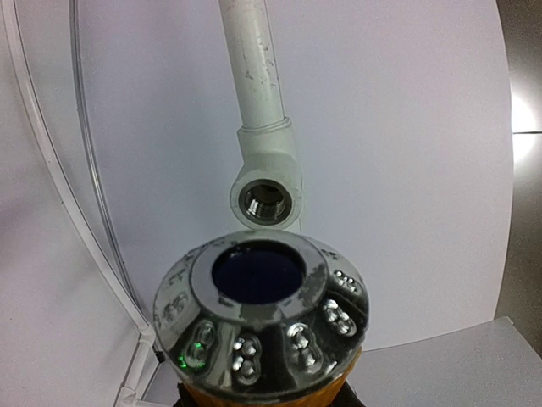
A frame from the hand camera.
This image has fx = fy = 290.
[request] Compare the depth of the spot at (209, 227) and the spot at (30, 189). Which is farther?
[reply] the spot at (209, 227)
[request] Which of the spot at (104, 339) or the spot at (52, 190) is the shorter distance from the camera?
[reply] the spot at (52, 190)
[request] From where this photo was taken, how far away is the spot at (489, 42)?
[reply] about 0.432 m
